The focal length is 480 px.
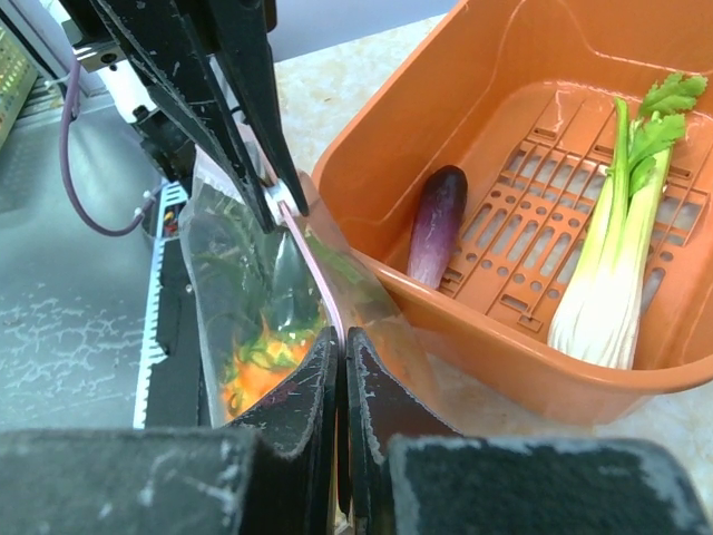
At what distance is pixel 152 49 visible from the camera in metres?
0.138

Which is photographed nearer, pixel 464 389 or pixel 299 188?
pixel 299 188

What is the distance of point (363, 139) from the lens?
370mm

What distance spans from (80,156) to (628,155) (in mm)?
703

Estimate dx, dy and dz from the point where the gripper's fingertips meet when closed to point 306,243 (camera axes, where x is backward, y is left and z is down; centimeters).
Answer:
(-4.5, 1.6, -3.1)

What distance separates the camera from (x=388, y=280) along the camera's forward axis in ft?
0.924

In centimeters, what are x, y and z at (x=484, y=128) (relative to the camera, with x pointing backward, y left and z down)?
(-51.9, -13.8, -14.9)

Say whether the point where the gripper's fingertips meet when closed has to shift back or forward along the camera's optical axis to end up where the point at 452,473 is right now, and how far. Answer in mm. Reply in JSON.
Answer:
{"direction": "back", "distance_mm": 117}

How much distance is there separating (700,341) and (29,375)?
0.600 meters

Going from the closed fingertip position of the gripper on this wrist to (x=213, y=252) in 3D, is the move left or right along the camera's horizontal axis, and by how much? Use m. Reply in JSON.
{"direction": "left", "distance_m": 0.063}

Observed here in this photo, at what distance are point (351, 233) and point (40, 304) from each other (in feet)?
1.316

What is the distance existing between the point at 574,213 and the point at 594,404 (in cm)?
21.5

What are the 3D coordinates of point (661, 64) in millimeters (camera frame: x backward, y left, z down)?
(-460, -294, -196)

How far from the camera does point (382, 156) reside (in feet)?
1.312

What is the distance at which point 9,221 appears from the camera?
0.650 metres

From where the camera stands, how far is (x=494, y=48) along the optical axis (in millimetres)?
476

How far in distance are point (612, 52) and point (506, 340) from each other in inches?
15.36

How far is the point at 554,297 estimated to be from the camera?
410 millimetres

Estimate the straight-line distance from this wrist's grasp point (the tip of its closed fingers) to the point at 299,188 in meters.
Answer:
0.062

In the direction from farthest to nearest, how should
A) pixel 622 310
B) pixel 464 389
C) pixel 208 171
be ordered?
1. pixel 464 389
2. pixel 622 310
3. pixel 208 171

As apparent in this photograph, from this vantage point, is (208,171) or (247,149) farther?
(208,171)

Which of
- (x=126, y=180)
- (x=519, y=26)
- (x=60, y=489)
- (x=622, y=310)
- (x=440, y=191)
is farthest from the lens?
(x=126, y=180)

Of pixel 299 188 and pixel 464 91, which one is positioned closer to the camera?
pixel 299 188

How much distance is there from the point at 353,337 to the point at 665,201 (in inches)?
16.40

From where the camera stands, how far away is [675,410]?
1.181ft

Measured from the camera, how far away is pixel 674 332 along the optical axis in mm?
366

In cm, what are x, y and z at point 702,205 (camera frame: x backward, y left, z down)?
(-41.6, -30.2, -5.4)
